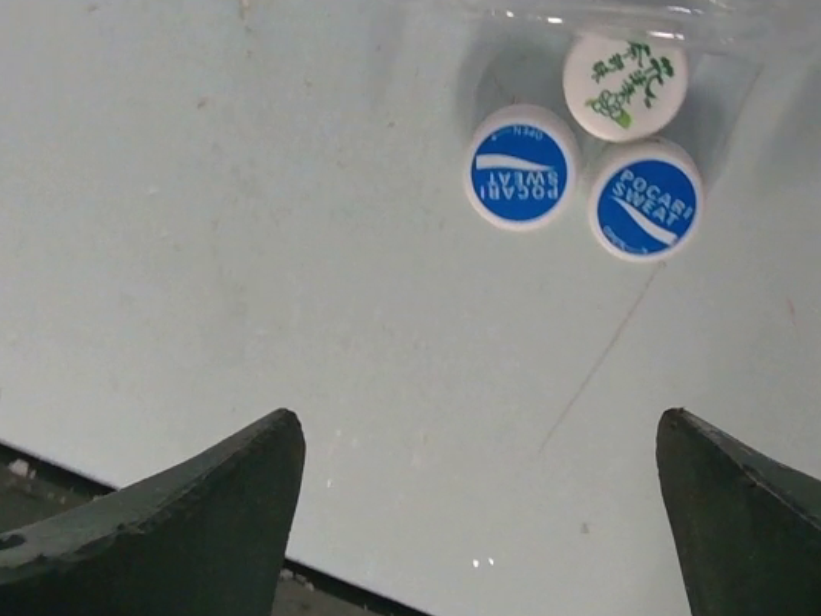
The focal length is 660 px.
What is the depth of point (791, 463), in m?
0.210
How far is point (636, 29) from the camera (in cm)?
15.5
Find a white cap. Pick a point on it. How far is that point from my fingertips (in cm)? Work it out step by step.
Where the fingertips would meet: pixel (477, 425), depth ≈ 14.9 cm
White cap: pixel (521, 157), depth ≈ 16.4 cm
Ahead = object depth − fingertip depth = 16.4 − 14.9 = 1.5 cm
Right of the fingertips ≈ 1.1 cm
Down from the fingertips ≈ -6.5 cm
Distance = √(ahead² + right² + down²) = √(1.5² + 1.1² + (-6.5)²) = 6.8 cm
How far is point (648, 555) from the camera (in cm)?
23.6
